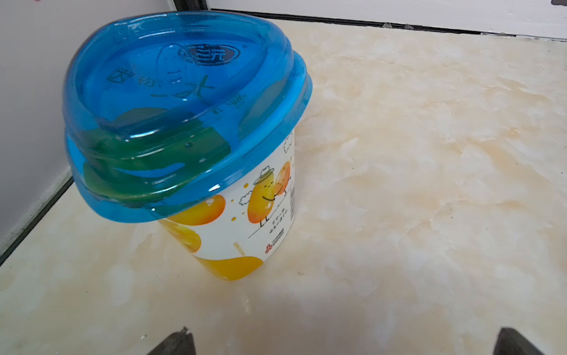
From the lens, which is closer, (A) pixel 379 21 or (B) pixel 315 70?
(B) pixel 315 70

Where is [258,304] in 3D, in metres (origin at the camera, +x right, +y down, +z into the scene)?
(-0.012, 0.065, 0.178)

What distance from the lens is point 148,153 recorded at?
0.11 meters

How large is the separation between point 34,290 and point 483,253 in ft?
0.85

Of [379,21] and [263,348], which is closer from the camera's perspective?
[263,348]

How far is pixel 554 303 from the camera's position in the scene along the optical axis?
0.15m

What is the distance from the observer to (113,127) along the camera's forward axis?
0.372 feet

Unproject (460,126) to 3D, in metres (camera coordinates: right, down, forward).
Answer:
(0.151, -0.040, 0.243)

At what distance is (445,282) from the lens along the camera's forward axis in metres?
0.17

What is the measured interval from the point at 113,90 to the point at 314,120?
16.7cm

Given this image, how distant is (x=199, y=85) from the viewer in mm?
125

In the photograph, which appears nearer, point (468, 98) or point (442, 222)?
point (442, 222)

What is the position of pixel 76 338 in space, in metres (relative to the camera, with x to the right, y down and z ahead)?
(-0.103, 0.077, 0.183)

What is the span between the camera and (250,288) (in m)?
0.18

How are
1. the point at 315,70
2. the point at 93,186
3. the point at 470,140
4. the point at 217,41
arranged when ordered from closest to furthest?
the point at 93,186 < the point at 217,41 < the point at 470,140 < the point at 315,70

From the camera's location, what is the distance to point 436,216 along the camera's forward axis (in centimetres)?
19.4

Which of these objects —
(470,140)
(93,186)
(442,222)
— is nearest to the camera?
(93,186)

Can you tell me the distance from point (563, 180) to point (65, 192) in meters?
0.36

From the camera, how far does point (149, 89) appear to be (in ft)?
0.41

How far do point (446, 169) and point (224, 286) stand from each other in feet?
0.56

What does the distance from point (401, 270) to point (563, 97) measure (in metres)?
0.24

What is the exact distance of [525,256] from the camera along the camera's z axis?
0.553 feet

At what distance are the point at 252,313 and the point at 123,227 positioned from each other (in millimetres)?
105
